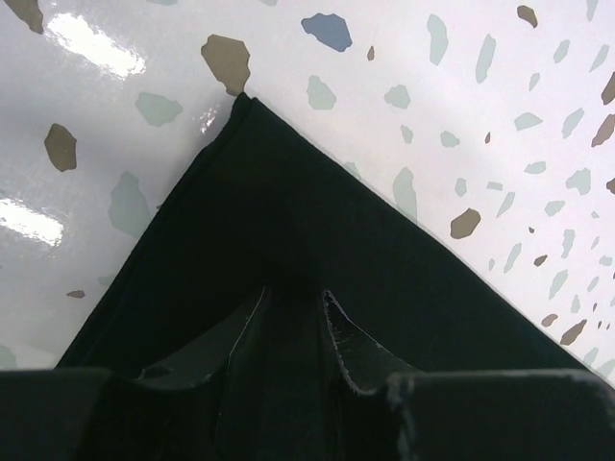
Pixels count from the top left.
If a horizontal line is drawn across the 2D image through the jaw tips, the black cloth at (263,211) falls above it.
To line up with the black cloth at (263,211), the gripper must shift left.
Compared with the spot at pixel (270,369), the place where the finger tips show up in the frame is higher.
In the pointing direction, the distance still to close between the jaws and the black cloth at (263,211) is 0.020 m.
